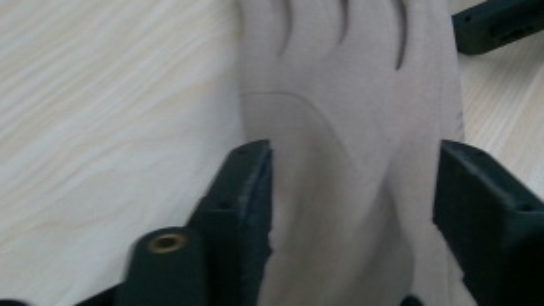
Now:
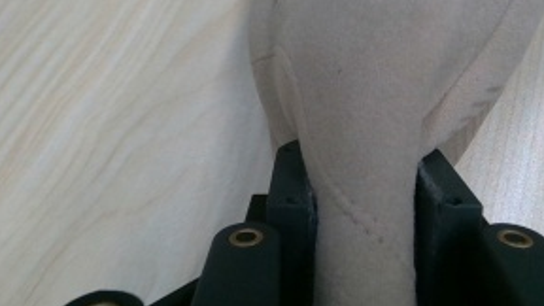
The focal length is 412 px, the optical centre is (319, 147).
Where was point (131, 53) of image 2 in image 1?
[122, 92]
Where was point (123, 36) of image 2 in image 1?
[121, 76]
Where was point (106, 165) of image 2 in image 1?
[66, 181]
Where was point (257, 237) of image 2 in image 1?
on the gripper
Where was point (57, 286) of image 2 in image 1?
out of view
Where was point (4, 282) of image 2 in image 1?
out of view
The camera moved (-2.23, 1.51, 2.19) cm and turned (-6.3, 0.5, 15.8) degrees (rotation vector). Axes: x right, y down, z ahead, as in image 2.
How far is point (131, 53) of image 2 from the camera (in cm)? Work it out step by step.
Match in image 1: (122, 92)
Lens distortion: small
Corrected for the turn = (122, 92) rotated by (6.3, -0.5, -15.8) degrees = (101, 103)
Parallax in y = 103 - 53 = 50 px
Pixels from centre = 103 - 147 = -44 px
Depth = (focal length · move down - pixels from centre · move ahead) / parallax = (412 · 1.51 - (-44) · 2.19) / 50 = (622.12 - (-96.36)) / 50 = 718.48 / 50 = 14.4 cm
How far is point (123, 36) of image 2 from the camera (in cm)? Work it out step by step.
Match in image 1: (121, 76)
Lens distortion: small
Corrected for the turn = (121, 76) rotated by (6.3, -0.5, -15.8) degrees = (95, 88)
Parallax in y = 88 - 36 = 52 px
Pixels from centre = 88 - 147 = -59 px
Depth = (focal length · move down - pixels from centre · move ahead) / parallax = (412 · 1.51 - (-59) · 2.19) / 52 = (622.12 - (-129.21)) / 52 = 751.33 / 52 = 14.4 cm
